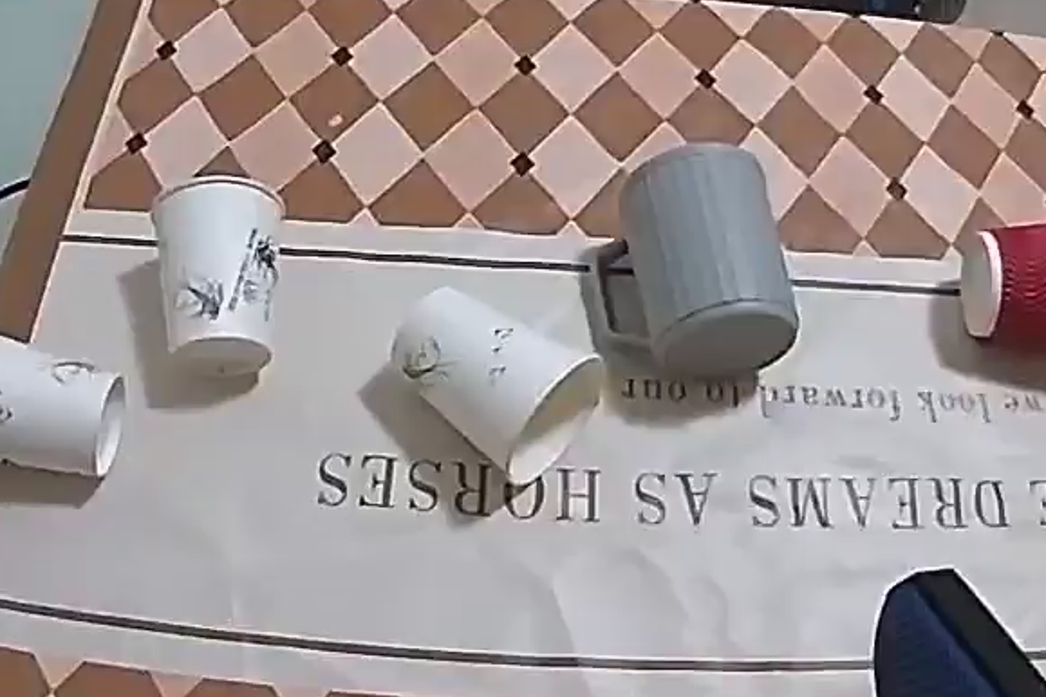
[request] To swap the places of the white paper cup and the grey mug, which way in the image must the grey mug move, left or right?
[reply] left
[request] A tray lid slides in from the camera's right side. Which is hidden last: the white paper cup or the grey mug?
[reply] the white paper cup
